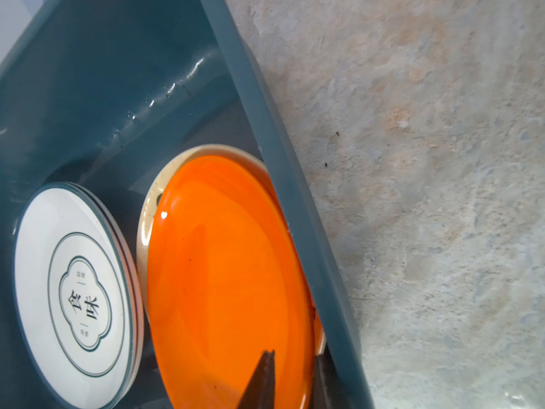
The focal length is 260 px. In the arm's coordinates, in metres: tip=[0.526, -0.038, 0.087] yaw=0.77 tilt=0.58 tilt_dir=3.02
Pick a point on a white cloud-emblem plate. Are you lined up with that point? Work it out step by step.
White cloud-emblem plate: pixel (65, 296)
Spot straight below the gripper: (292, 366)
Error right in the picture ≈ -0.248 m
Error up in the picture ≈ -0.017 m (as if seen from straight overhead; perspective puts the point's pixel above the landing spot)
Picture right, in the arm's axes = (cos(yaw), sin(yaw)) = (cos(0.77), sin(0.77)) = (0.718, 0.696)
Picture up, in the arm's axes = (-sin(yaw), cos(yaw)) = (-0.696, 0.718)
Move = error right × picture right + error up × picture up = -0.248 × (0.718, 0.696) + (-0.017) × (-0.696, 0.718) = (-0.166, -0.185) m
Target = tip + move = (0.526, -0.038) + (-0.166, -0.185) = (0.360, -0.223) m
Length of the move = √((-0.166)² + (-0.185)²) = 0.249 m
Lined up (within 0.02 m)? 0.249 ≥ 0.02, so no
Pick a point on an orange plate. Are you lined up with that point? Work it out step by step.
Orange plate: pixel (225, 270)
Spot straight below the gripper: (292, 366)
Error right in the picture ≈ -0.046 m
Error up in the picture ≈ 0.026 m
Picture right, in the arm's axes = (cos(yaw), sin(yaw)) = (cos(0.77), sin(0.77)) = (0.718, 0.696)
Picture up, in the arm's axes = (-sin(yaw), cos(yaw)) = (-0.696, 0.718)
Move = error right × picture right + error up × picture up = -0.046 × (0.718, 0.696) + 0.026 × (-0.696, 0.718) = (-0.051, -0.013) m
Target = tip + move = (0.526, -0.038) + (-0.051, -0.013) = (0.475, -0.051) m
Length of the move = √((-0.051)² + (-0.013)²) = 0.053 m
Lined up (within 0.02 m)? 0.053 ≥ 0.02, so no
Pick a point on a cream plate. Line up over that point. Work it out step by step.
Cream plate: pixel (148, 197)
Spot straight below the gripper: (292, 366)
Error right in the picture ≈ -0.118 m
Error up in the picture ≈ 0.063 m
Picture right, in the arm's axes = (cos(yaw), sin(yaw)) = (cos(0.77), sin(0.77)) = (0.718, 0.696)
Picture up, in the arm's axes = (-sin(yaw), cos(yaw)) = (-0.696, 0.718)
Move = error right × picture right + error up × picture up = -0.118 × (0.718, 0.696) + 0.063 × (-0.696, 0.718) = (-0.129, -0.037) m
Target = tip + move = (0.526, -0.038) + (-0.129, -0.037) = (0.397, -0.075) m
Length of the move = √((-0.129)² + (-0.037)²) = 0.134 m
Lined up already (within 0.02 m)? 0.134 ≥ 0.02, so no
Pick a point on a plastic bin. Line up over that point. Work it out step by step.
Plastic bin: pixel (105, 90)
Spot straight below the gripper: (292, 366)
Error right in the picture ≈ -0.148 m
Error up in the picture ≈ 0.132 m
Picture right, in the arm's axes = (cos(yaw), sin(yaw)) = (cos(0.77), sin(0.77)) = (0.718, 0.696)
Picture up, in the arm's axes = (-sin(yaw), cos(yaw)) = (-0.696, 0.718)
Move = error right × picture right + error up × picture up = -0.148 × (0.718, 0.696) + 0.132 × (-0.696, 0.718) = (-0.198, -0.008) m
Target = tip + move = (0.526, -0.038) + (-0.198, -0.008) = (0.328, -0.046) m
Length of the move = √((-0.198)² + (-0.008)²) = 0.198 m
Lined up already (within 0.02 m)? 0.198 ≥ 0.02, so no
